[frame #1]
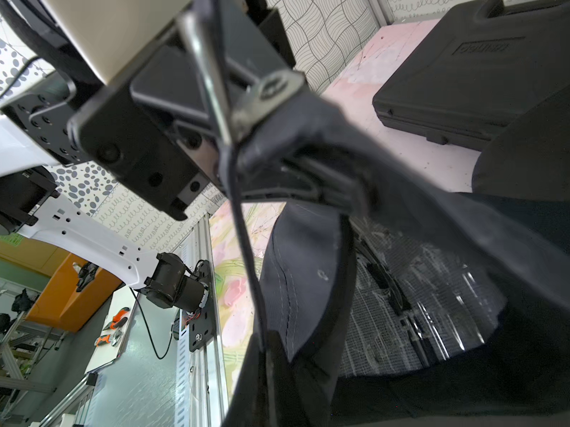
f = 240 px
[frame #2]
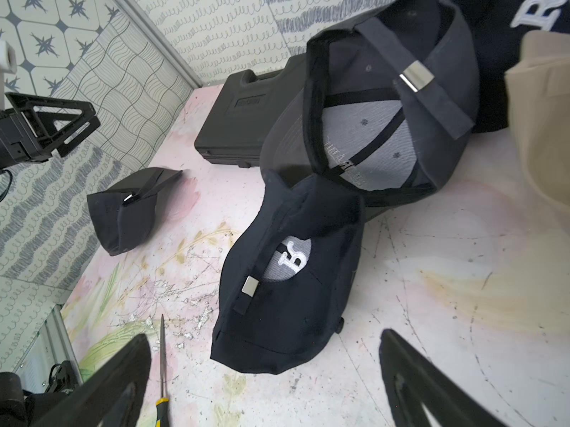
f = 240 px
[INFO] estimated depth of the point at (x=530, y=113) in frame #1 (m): 0.23
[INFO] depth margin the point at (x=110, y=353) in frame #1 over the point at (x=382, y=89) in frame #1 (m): 0.27
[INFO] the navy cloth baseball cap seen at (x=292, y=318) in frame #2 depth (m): 0.29
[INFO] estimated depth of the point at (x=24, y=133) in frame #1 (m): 0.17
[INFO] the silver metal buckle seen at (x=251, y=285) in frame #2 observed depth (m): 0.30
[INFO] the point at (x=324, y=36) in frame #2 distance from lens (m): 0.28
